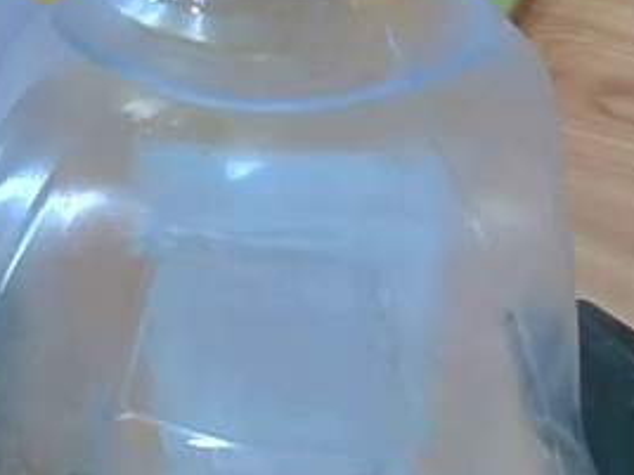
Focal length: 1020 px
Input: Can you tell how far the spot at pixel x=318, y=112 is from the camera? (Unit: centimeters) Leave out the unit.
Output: 10.2
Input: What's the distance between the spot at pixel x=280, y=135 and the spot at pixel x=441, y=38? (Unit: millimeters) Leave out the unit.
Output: 21
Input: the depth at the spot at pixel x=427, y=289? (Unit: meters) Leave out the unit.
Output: 0.097
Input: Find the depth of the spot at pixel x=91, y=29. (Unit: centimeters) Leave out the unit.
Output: 10.7
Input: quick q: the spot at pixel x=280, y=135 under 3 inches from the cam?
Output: No
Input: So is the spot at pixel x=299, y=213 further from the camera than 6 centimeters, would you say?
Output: Yes
